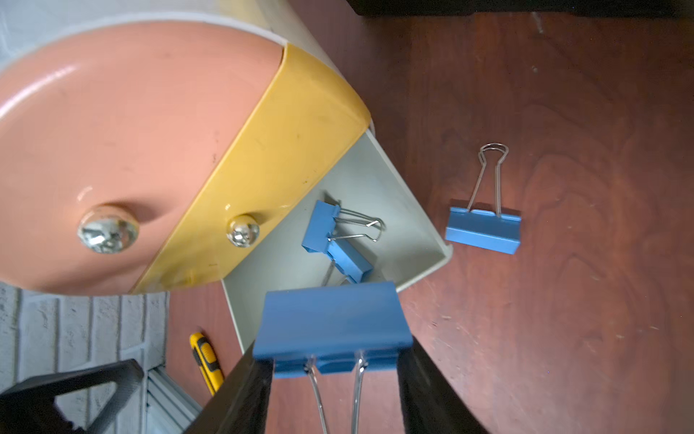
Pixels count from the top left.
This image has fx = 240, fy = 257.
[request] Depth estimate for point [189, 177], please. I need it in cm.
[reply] 12.2 cm
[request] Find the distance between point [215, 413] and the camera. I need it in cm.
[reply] 6.1 cm
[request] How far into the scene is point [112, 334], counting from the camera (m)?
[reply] 0.519 m
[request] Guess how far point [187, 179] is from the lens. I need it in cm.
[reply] 12.3 cm
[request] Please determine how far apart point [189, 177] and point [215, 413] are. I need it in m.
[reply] 0.099 m
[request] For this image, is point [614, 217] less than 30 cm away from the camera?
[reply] Yep
